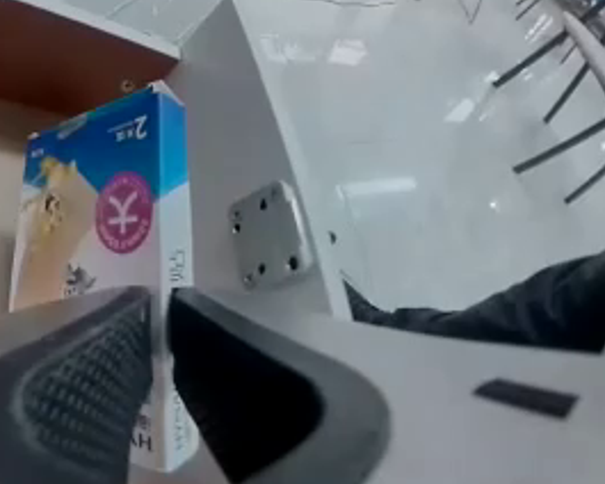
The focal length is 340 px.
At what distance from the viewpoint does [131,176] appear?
0.107 meters

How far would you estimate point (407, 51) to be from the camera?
4.157ft

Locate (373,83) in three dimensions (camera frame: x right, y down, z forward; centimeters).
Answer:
(25.9, -49.5, 109.7)

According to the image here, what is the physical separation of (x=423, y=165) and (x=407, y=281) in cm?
36.1

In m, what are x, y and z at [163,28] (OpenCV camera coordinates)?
(-0.373, -0.611, 0.802)

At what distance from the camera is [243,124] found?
0.520ft

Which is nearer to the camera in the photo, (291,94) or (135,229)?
(135,229)

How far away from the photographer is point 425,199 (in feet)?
3.297

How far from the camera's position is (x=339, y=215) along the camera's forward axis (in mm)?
859

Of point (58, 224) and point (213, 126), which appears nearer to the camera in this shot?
point (58, 224)

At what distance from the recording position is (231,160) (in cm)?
16.1

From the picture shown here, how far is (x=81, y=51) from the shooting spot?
0.142 m

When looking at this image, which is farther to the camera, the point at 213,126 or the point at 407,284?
the point at 407,284

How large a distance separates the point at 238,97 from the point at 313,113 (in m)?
0.832

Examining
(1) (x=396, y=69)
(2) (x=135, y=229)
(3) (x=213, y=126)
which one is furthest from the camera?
(1) (x=396, y=69)

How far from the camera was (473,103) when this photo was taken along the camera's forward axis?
1.304 metres

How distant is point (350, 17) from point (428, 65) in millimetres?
359

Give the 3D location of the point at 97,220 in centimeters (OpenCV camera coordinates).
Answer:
(-7.2, -0.4, 11.1)

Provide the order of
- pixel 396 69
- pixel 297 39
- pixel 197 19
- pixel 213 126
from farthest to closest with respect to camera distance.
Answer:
pixel 396 69 → pixel 297 39 → pixel 197 19 → pixel 213 126

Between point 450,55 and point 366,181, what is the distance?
2.977 feet

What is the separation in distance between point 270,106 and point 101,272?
10.3 cm

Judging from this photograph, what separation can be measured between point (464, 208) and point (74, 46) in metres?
1.100

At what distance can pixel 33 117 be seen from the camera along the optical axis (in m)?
0.162
